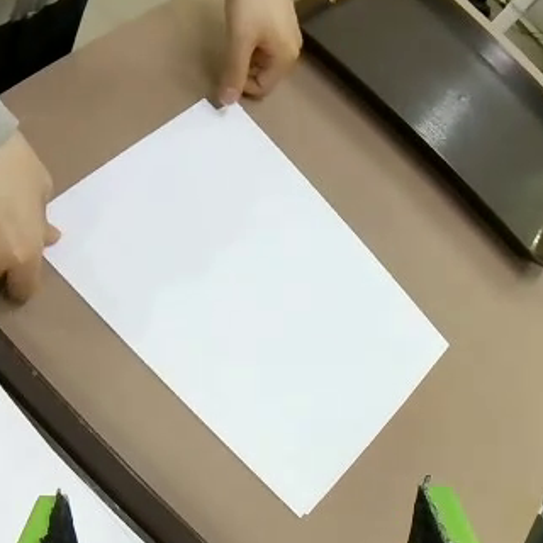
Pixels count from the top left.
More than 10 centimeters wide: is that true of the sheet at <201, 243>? yes
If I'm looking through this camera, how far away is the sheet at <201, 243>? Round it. 48 centimeters.
